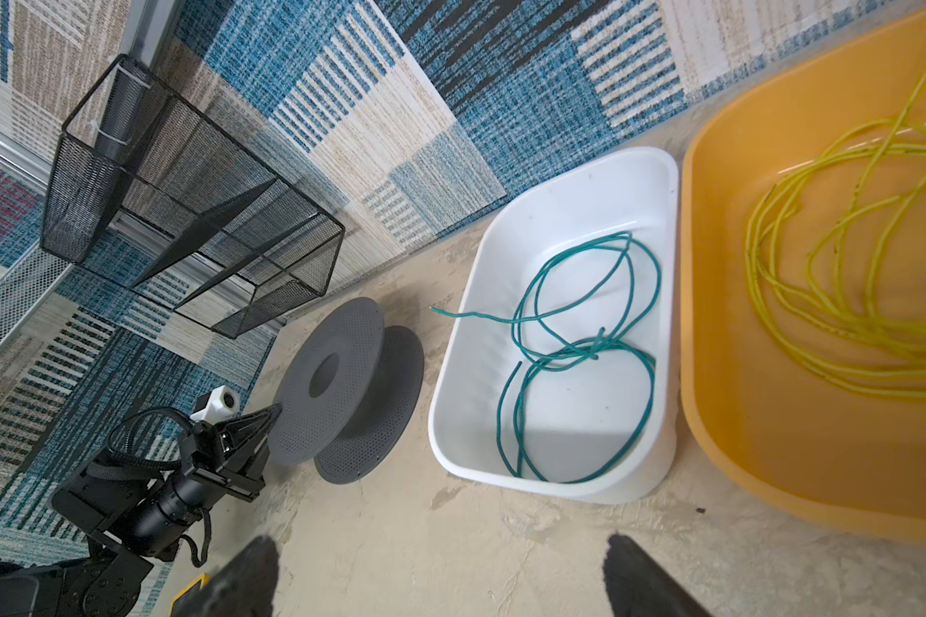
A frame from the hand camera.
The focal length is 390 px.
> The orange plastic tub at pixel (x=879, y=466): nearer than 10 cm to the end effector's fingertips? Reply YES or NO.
NO
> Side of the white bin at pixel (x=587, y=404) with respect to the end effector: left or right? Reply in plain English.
In this image, the white bin at pixel (x=587, y=404) sits on the gripper's right.
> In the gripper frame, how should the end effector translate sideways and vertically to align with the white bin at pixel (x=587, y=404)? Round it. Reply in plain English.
The alignment correction needed for the white bin at pixel (x=587, y=404) in the gripper's own frame is 11 cm to the right and 8 cm down.
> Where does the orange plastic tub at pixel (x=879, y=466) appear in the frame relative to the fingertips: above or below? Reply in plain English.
In the frame, the orange plastic tub at pixel (x=879, y=466) is above the fingertips.
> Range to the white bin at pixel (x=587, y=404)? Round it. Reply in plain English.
The white bin at pixel (x=587, y=404) appears at a camera distance of 29 cm.
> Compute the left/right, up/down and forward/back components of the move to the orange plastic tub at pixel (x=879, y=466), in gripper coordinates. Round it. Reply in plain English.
In the end effector's own frame, reaching the orange plastic tub at pixel (x=879, y=466) takes a move of 20 cm to the right, 4 cm down and 7 cm forward.
